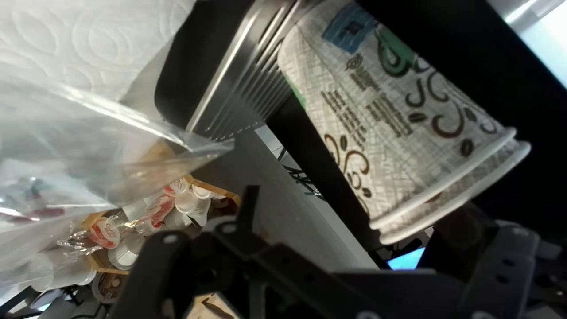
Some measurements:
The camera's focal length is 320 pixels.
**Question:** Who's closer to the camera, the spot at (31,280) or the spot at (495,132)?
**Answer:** The spot at (495,132).

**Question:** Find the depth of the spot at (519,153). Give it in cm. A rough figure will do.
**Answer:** 15 cm.

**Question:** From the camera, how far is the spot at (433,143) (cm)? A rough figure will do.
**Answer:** 16 cm.

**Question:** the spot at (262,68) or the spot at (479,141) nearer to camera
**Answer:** The spot at (479,141).

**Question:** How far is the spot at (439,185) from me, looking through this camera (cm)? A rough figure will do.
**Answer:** 15 cm.

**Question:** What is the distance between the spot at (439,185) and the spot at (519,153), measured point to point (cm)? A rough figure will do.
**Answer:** 4 cm.

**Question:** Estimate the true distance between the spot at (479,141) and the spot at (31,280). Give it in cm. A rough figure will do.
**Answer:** 41 cm.

